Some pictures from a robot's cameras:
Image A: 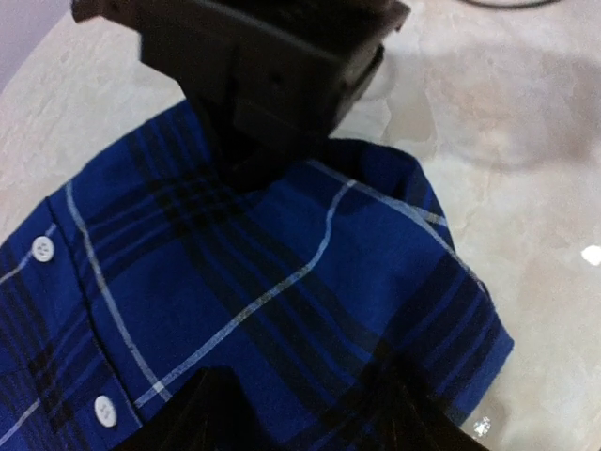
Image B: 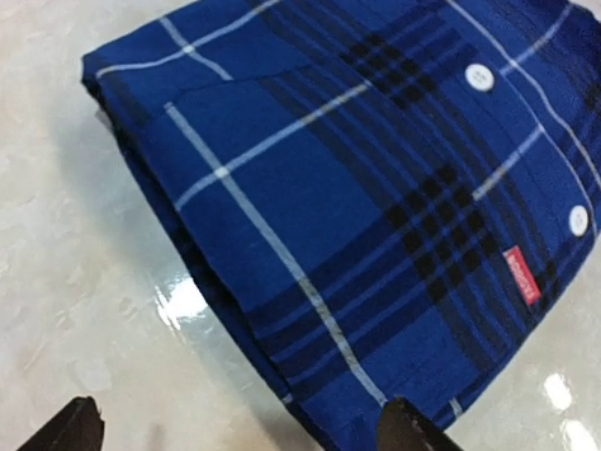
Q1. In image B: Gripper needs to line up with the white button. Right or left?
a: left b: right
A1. b

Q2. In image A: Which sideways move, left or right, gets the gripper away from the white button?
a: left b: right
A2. b

